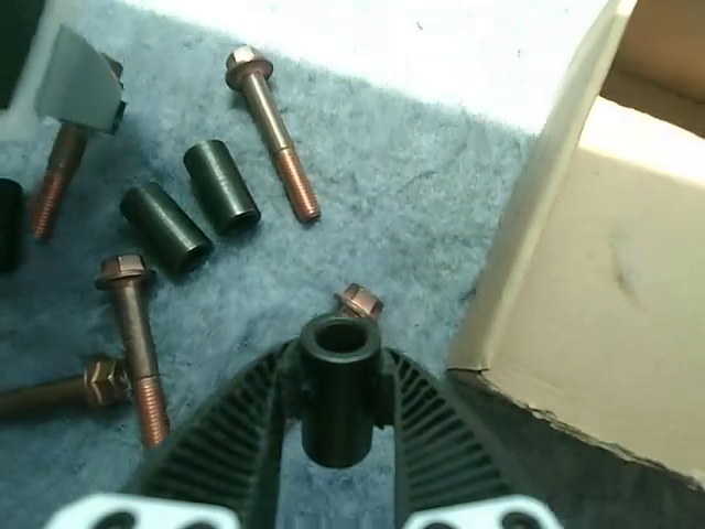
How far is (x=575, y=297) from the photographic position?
7.58 inches

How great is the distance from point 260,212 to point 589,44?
0.140 meters

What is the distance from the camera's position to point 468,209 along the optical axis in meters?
0.202

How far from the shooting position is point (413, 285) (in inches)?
7.65

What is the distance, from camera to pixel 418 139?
20.8cm

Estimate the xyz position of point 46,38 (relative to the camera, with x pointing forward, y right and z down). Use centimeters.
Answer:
(11.3, -7.3, -5.2)

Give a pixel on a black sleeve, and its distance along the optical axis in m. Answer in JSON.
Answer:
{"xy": [338, 386], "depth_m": 0.106}

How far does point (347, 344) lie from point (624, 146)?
0.158 meters

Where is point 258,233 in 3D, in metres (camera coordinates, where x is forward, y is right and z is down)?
(0.198, -0.043, -0.013)

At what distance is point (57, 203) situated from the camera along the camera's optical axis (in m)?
0.195

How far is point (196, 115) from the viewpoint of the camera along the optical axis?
20.9 centimetres

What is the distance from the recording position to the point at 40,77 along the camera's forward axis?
0.115 meters

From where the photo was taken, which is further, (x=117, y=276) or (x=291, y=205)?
(x=291, y=205)

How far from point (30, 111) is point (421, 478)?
11.8 cm

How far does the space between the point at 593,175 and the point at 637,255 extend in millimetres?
36

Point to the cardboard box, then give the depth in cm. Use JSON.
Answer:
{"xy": [600, 254], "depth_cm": 19.7}

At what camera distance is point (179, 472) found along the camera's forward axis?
0.080 m

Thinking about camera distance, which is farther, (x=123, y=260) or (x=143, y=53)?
(x=143, y=53)

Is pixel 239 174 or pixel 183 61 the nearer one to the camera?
pixel 239 174
